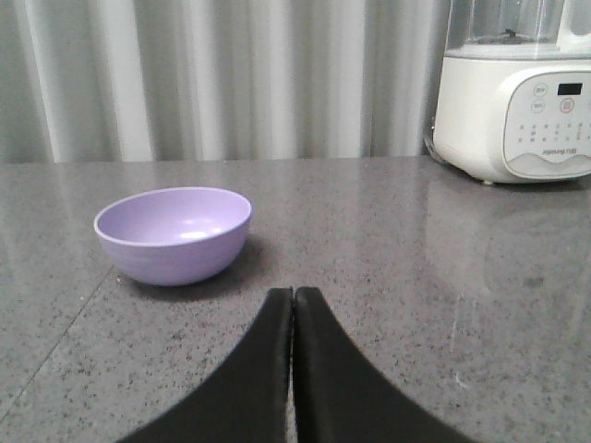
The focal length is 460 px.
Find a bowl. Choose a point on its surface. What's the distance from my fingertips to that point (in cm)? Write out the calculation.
Where the fingertips would meet: pixel (295, 321), depth: about 12.0 cm
Bowl: pixel (191, 248), depth: about 34.8 cm
Ahead = object depth - fingertip depth = 34.8 - 12.0 = 22.8 cm
Right of the fingertips: about -7.9 cm
Down from the fingertips: about 0.2 cm
Distance = sqrt(ahead^2 + right^2 + down^2) = sqrt(22.8^2 + (-7.9)^2 + 0.2^2) = 24.1 cm
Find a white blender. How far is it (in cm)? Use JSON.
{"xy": [513, 114], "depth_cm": 56.3}
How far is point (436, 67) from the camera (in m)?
0.756
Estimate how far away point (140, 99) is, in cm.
75.3
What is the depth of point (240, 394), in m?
0.071
